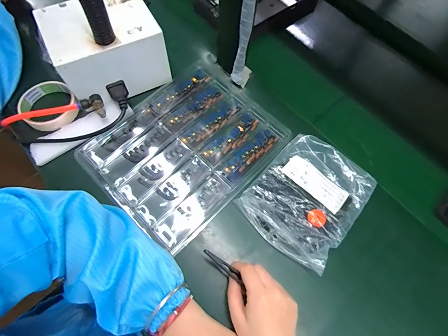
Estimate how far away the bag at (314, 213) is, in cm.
37.7
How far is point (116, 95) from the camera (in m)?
0.391
